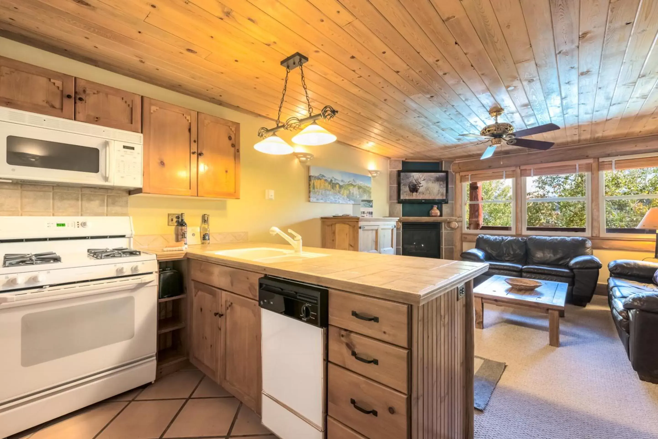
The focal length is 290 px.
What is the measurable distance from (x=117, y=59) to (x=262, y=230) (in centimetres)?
195

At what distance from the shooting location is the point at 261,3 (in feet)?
5.18

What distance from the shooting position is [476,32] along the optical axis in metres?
1.84

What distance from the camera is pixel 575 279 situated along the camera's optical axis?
381 cm

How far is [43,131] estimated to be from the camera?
176cm

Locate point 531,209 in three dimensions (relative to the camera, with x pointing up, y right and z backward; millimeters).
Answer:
(180, 3758, -5316)

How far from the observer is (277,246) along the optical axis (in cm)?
278

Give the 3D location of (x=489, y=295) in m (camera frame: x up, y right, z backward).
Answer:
(-0.78, 1.64, -2.91)

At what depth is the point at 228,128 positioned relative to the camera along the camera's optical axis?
2.72 metres

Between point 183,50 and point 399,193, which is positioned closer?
point 183,50

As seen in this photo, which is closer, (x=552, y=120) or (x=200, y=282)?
(x=200, y=282)

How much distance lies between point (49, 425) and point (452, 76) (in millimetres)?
3662

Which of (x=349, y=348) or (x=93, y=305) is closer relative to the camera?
(x=349, y=348)

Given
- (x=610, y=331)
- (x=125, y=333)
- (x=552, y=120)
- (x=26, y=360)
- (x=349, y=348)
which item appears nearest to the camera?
(x=349, y=348)

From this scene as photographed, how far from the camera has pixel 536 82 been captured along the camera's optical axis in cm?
249

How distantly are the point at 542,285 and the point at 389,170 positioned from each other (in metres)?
3.13

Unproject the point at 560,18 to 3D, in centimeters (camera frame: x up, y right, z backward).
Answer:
(120, 138, -171)

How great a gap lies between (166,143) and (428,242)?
491 centimetres

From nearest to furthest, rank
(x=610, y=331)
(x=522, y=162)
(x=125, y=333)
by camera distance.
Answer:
(x=125, y=333) < (x=610, y=331) < (x=522, y=162)

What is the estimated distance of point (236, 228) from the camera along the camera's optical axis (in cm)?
308

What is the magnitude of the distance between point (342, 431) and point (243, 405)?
99 centimetres

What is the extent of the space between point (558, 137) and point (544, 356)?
342cm

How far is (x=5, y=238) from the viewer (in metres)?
1.77
